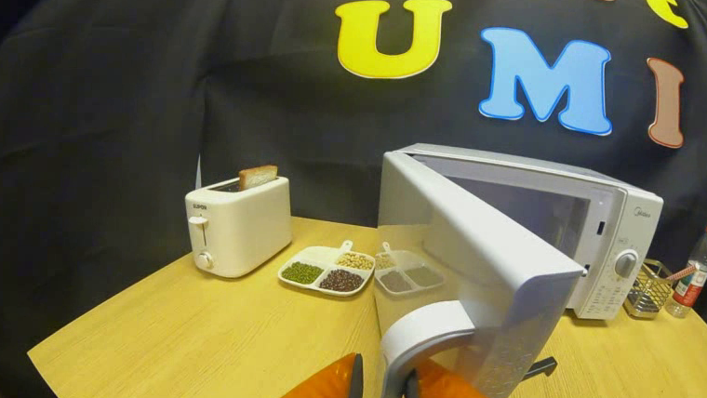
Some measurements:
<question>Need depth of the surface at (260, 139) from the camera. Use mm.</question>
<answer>approximately 875mm</answer>
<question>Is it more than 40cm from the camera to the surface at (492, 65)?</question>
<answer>yes</answer>
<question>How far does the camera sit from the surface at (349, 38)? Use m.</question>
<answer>approximately 0.742m</answer>
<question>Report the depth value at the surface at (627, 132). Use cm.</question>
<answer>approximately 51.4cm</answer>
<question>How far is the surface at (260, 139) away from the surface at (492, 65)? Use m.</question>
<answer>approximately 0.682m</answer>
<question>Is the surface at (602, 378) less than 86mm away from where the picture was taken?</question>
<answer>no</answer>
